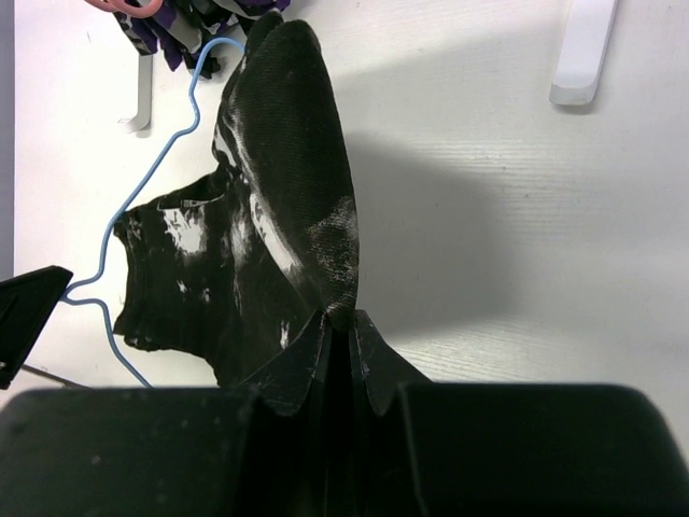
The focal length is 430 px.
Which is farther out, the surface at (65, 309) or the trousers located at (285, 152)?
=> surface at (65, 309)
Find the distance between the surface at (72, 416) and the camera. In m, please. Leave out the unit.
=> 0.033
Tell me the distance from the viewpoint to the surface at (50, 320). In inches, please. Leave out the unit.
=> 26.1
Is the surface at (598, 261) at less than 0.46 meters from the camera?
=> yes
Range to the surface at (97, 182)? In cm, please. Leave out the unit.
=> 59.9
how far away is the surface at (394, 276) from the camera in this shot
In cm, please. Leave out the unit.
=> 40.2
